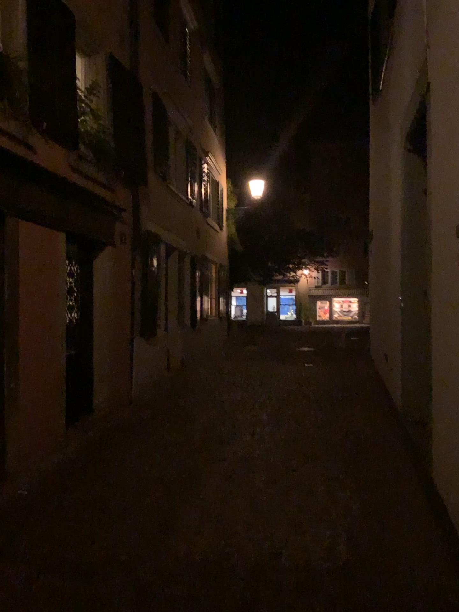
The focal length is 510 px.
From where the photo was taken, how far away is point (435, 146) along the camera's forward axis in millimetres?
3436

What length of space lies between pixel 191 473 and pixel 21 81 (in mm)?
3398

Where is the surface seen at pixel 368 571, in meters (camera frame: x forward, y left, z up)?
(2.79, -0.76, -1.49)

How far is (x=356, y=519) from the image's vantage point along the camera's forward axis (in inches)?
134

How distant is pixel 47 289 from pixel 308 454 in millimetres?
2810

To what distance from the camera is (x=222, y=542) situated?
10.4ft

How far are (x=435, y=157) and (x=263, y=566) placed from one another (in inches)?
110

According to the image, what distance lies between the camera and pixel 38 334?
4.47 metres

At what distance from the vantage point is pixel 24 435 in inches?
167

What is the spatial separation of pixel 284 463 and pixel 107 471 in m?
1.52

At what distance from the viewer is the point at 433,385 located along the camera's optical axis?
3508mm

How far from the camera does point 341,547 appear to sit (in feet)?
10.00

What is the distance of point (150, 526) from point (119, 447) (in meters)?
1.65

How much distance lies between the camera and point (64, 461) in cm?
452

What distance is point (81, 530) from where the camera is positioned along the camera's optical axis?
3320 millimetres

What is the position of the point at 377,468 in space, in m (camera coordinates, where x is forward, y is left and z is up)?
(4.25, -1.24, -1.41)

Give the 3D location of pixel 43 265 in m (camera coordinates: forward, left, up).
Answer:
(4.54, 1.65, 0.30)
